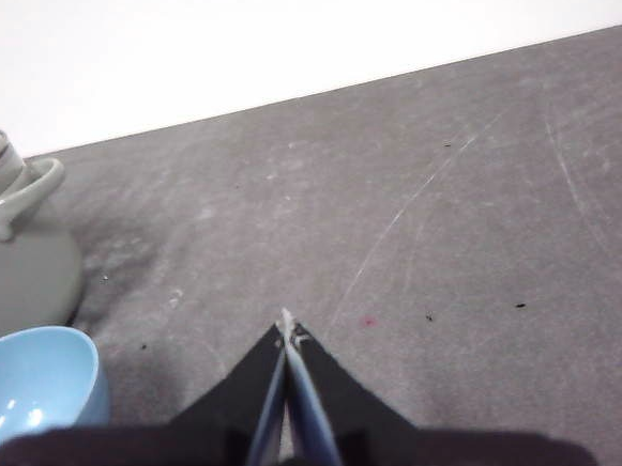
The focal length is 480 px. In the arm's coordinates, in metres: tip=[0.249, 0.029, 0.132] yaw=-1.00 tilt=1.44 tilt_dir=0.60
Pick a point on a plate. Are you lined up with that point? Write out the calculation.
Plate: at (11, 398)
Where the gripper would land if it went straight down: below the picture
Error right in the picture ≈ -0.189 m
Error up in the picture ≈ 0.105 m
Picture right, in the arm's axes = (cos(yaw), sin(yaw)) = (cos(-1.00), sin(-1.00)) = (0.540, -0.841)
Picture up, in the arm's axes = (-sin(yaw), cos(yaw)) = (0.841, 0.540)
Move = error right × picture right + error up × picture up = -0.189 × (0.540, -0.841) + 0.105 × (0.841, 0.540) = (-0.014, 0.216) m
Goal = tip + move = (0.249, 0.029) + (-0.014, 0.216) = (0.235, 0.245) m
Distance to move = √((-0.014)² + 0.216²) = 0.216 m
Lined up (within 0.02 m)? 0.216 ≥ 0.02, so no
